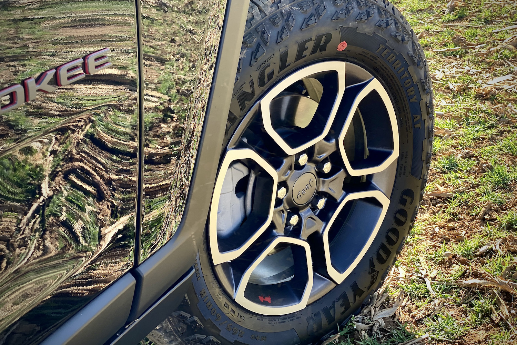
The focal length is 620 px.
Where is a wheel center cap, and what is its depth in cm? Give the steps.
Pixel: (304, 188)
Edges: (297, 204), (310, 173)
Apparent span = √((310 - 297)² + (204 - 173)²) = 34 px
Real span ≈ 6.4 cm
Depth = focal length × real span / apparent span = 620 × 6.4 / 34 = 116.7 cm
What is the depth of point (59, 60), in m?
0.732
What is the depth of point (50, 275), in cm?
79.7
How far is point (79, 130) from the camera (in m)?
0.770
